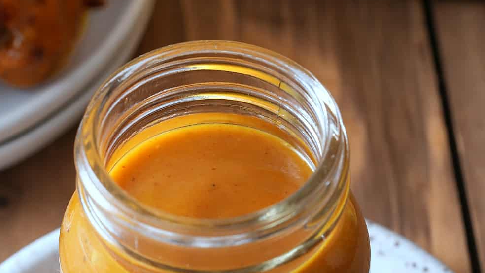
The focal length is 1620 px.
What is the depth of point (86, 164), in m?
0.413
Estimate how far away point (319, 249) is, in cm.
42.2
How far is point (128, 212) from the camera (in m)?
0.402
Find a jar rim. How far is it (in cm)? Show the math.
Location: (213, 229)
Opposite edges: (75, 159), (346, 147)
Span in pixels = √((346 − 75)² + (159 − 147)²) = 271 px
Real span ≈ 6.9 cm
Distance = focal length × real span / span in pixels = 1620 × 6.9 / 271 = 41.2 cm
